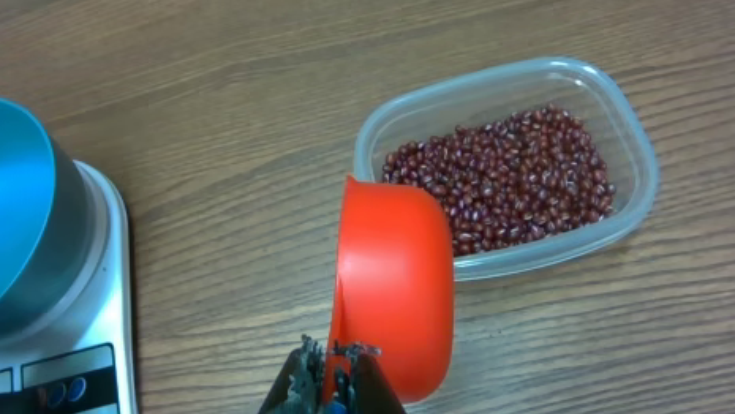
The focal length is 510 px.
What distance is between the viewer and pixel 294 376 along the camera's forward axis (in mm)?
80

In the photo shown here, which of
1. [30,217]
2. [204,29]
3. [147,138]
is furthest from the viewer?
[204,29]

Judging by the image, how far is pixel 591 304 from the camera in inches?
12.75

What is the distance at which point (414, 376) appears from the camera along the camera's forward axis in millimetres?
114

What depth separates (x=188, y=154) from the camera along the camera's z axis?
0.407m

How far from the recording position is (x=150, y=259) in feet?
1.237

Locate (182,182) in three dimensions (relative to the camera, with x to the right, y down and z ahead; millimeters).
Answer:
(-146, -19, 399)

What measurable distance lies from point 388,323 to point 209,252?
0.944 ft

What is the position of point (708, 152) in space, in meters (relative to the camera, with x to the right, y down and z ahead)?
(0.228, -0.037, 0.350)

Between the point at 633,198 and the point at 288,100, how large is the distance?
25.9 centimetres

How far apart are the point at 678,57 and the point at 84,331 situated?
18.19 inches

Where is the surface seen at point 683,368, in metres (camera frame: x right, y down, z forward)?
(0.181, 0.093, 0.304)

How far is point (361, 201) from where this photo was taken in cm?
12.7

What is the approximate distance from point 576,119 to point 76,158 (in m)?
0.390

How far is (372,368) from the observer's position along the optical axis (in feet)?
0.278

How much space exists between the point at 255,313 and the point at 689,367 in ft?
0.876

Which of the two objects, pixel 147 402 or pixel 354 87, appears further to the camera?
pixel 354 87

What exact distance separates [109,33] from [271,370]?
0.354 m

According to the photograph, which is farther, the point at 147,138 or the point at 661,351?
the point at 147,138

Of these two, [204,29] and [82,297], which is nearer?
[82,297]

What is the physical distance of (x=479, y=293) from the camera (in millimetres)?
335

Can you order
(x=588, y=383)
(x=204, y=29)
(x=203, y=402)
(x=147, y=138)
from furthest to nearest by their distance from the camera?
(x=204, y=29)
(x=147, y=138)
(x=203, y=402)
(x=588, y=383)

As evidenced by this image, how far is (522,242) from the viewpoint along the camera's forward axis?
11.53 inches
